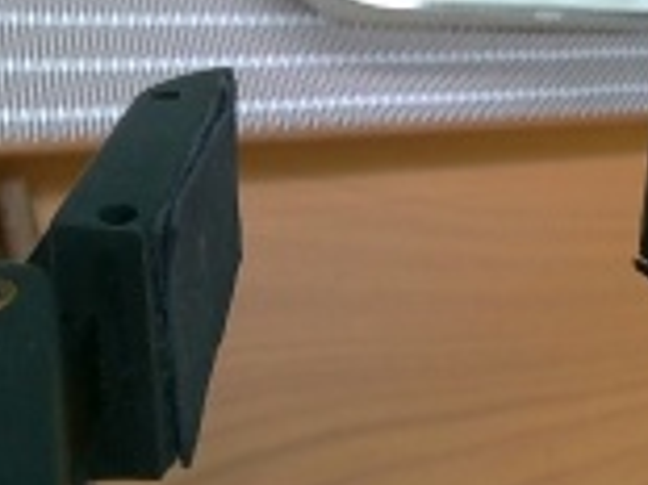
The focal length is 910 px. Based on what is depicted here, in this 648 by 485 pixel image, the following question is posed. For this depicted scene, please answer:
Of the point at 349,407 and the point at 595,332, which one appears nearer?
the point at 349,407

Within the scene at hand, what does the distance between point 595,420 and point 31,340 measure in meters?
0.16

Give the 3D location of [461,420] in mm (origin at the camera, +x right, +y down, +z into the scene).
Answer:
(29, 37, 193)

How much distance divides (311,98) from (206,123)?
129 millimetres

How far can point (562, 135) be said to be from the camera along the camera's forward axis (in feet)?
0.74

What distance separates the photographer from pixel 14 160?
17.8 centimetres

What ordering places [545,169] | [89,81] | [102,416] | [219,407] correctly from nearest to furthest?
[102,416] → [219,407] → [89,81] → [545,169]

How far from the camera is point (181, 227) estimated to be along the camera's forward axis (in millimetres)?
82

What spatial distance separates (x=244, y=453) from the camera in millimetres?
177

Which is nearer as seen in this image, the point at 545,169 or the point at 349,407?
the point at 349,407

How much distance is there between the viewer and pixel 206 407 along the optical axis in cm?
17.9

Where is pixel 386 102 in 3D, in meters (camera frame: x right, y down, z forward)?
(0.016, -0.036, 0.228)

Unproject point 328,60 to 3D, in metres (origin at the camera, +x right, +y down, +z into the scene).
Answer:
(0.001, -0.046, 0.228)

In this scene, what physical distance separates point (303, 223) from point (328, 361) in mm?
31

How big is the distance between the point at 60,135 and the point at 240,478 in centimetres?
8.1

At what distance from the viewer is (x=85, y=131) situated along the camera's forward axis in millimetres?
199

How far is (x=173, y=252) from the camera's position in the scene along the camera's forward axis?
7.9 cm

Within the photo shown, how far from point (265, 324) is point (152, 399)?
108mm

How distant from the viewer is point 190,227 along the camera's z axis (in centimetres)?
8.4

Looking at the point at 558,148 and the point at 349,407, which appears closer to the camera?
the point at 349,407

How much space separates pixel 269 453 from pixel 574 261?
8.9cm

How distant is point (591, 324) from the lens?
21.3 cm

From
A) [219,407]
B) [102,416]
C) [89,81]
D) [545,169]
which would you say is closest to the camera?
[102,416]
